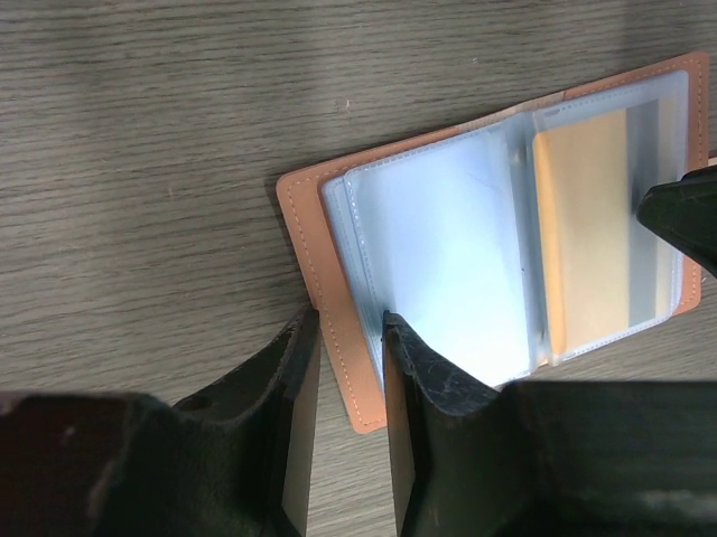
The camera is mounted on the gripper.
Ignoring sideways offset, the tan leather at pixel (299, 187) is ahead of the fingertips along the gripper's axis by 0.9 inches.
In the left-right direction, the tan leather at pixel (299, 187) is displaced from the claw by 0.6 inches left.
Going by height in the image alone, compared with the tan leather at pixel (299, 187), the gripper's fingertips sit lower.
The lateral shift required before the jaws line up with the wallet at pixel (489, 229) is 1.9 inches right.
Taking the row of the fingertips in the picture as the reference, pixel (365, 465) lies below it.
